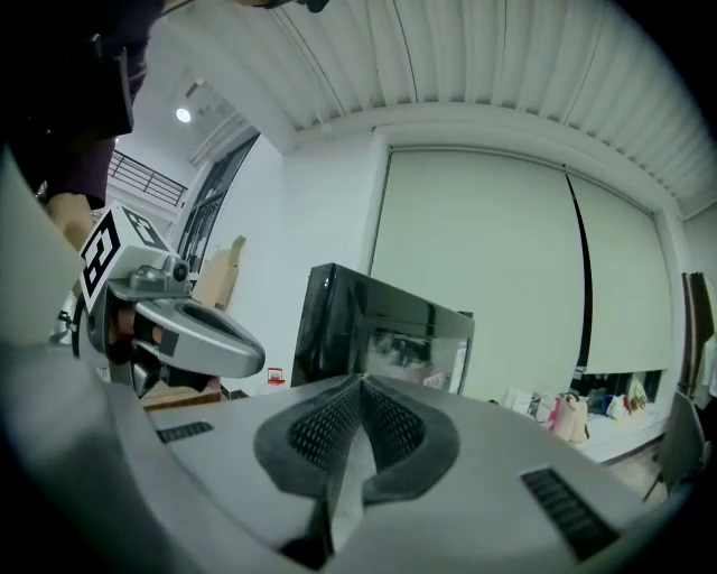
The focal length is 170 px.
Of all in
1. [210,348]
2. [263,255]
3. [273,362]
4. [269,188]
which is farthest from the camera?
[269,188]

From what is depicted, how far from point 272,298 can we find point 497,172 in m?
2.168

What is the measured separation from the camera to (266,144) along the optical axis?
2038 millimetres

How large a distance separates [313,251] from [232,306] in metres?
1.065

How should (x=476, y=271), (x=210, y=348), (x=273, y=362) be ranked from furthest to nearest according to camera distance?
(x=273, y=362) → (x=476, y=271) → (x=210, y=348)

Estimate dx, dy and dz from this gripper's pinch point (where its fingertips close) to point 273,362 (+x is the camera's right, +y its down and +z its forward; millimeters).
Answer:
(-681, 517, 1053)

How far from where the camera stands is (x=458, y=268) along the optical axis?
1042 millimetres

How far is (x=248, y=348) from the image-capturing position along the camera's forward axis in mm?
109

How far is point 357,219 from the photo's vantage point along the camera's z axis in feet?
3.650

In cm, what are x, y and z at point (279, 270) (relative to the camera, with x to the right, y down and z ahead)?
(-68.9, -15.1, 131.0)

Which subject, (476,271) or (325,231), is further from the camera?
(325,231)

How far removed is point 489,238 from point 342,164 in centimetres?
136.0

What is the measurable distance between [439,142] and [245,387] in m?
2.810

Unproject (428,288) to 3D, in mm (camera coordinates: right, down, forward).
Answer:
(435, -2, 1081)

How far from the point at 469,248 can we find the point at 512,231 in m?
0.378

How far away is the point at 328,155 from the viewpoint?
1.415m

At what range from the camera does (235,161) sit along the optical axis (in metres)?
3.113

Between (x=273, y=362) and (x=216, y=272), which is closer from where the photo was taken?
(x=273, y=362)

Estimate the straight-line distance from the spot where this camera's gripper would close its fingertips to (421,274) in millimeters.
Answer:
1092

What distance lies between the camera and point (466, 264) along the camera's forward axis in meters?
1.029

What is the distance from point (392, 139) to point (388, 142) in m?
0.059

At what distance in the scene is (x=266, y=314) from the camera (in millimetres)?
1274

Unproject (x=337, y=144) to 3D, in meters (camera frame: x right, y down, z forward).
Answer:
(-0.259, -1.492, 1.418)

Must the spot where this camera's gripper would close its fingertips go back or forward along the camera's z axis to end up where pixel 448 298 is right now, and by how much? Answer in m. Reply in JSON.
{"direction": "forward", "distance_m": 0.926}

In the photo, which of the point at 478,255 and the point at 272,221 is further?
the point at 272,221

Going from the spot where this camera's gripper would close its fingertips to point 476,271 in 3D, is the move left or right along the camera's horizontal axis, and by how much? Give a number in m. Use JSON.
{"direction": "right", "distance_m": 0.765}

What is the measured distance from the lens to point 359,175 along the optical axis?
122.5cm
